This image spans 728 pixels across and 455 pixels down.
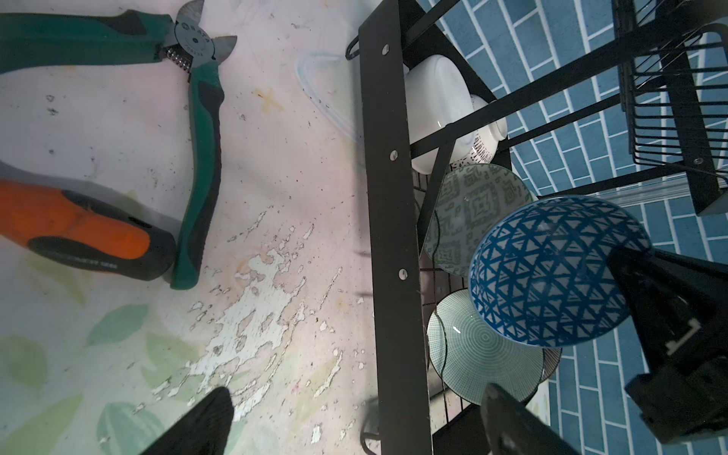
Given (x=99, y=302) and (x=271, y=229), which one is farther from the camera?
(x=271, y=229)

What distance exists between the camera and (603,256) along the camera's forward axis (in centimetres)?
18.7

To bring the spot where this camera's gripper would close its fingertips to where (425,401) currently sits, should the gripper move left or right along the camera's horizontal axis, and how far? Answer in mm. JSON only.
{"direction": "right", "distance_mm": 52}

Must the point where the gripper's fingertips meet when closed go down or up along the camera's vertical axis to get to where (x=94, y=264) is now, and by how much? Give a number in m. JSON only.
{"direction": "up", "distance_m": 0.045}

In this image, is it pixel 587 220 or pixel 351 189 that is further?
pixel 351 189

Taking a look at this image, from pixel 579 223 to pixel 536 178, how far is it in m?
0.69

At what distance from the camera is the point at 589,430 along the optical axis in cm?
61.1

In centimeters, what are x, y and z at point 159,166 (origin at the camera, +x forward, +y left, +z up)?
(15.7, 11.9, 4.7)

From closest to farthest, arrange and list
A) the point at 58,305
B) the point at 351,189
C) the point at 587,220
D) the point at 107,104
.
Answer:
1. the point at 58,305
2. the point at 107,104
3. the point at 587,220
4. the point at 351,189

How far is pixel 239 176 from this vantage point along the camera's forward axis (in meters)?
0.19

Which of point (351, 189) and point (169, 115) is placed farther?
point (351, 189)

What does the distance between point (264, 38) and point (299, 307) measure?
0.21 m

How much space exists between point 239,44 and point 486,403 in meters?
0.27

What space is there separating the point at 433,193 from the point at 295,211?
113 mm

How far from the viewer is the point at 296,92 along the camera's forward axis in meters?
0.23

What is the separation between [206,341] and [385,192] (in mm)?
168

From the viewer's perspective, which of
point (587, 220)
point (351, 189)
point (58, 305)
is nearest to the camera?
point (58, 305)

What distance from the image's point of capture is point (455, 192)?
0.31 metres

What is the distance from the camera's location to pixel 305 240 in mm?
219

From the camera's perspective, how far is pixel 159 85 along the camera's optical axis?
0.16m

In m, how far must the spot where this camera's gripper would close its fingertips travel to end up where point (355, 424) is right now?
0.17

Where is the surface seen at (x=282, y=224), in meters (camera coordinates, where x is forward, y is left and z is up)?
(0.207, 0.058, 0.018)

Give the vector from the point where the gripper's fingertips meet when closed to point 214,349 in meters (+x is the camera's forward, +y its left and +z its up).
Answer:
(0.071, 0.089, -0.009)

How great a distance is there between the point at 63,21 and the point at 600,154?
901 mm

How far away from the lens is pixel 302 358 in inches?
8.07

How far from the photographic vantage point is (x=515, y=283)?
0.21m

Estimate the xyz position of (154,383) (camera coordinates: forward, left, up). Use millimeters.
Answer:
(144, 113, -71)
